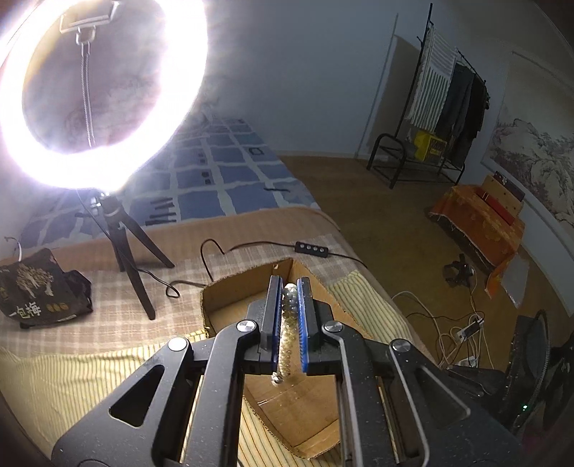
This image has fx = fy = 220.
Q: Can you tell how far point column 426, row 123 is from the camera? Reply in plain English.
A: Point column 426, row 123 has a depth from the camera of 150.3 centimeters.
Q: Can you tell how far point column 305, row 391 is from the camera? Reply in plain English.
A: Point column 305, row 391 has a depth from the camera of 24.0 centimeters.
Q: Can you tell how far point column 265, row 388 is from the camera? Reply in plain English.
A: Point column 265, row 388 has a depth from the camera of 23.8 centimeters.
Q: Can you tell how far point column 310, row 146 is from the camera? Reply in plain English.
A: Point column 310, row 146 has a depth from the camera of 178.5 centimeters.
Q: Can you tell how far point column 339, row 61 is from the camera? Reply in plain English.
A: Point column 339, row 61 has a depth from the camera of 132.7 centimeters.
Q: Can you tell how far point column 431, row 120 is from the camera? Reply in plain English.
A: Point column 431, row 120 has a depth from the camera of 149.1 centimeters.
